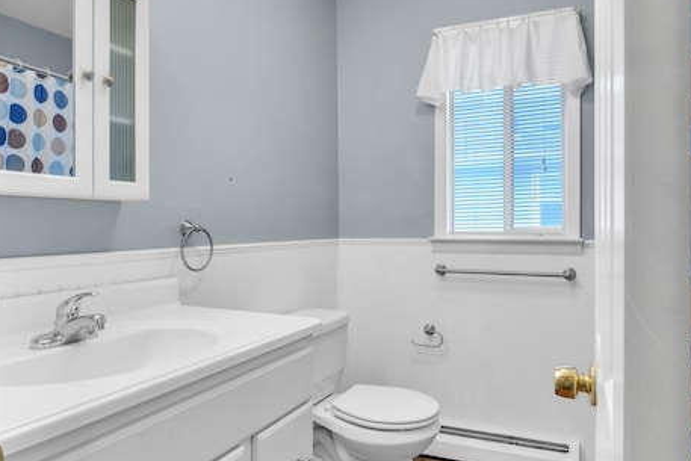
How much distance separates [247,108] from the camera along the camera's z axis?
6.62 ft

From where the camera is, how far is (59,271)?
1.28 metres

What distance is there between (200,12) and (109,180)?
777 millimetres

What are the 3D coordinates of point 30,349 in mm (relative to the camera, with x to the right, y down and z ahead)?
(-675, 259, 1073)

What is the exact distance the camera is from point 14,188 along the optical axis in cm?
116

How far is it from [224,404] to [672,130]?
96cm

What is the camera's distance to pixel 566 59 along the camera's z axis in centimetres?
210

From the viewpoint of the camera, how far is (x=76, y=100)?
4.33 ft

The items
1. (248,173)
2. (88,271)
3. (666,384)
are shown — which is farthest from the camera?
(248,173)

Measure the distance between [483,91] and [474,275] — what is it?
0.94m

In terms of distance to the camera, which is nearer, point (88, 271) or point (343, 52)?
point (88, 271)

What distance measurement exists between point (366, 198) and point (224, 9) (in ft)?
3.80

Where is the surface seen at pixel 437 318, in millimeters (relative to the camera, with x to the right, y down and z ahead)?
(482, 457, 2415)

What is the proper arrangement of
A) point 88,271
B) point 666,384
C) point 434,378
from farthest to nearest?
1. point 434,378
2. point 88,271
3. point 666,384

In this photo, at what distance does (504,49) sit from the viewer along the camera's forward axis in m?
2.24

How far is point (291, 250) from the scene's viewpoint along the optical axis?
225 centimetres

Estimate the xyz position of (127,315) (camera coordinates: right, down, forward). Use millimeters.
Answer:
(-628, 247, 1422)

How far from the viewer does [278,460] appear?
118 centimetres

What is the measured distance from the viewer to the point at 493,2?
2332 mm

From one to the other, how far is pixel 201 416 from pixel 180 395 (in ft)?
0.25

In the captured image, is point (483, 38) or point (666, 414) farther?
point (483, 38)

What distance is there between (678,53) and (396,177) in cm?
229

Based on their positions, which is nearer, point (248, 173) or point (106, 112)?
point (106, 112)
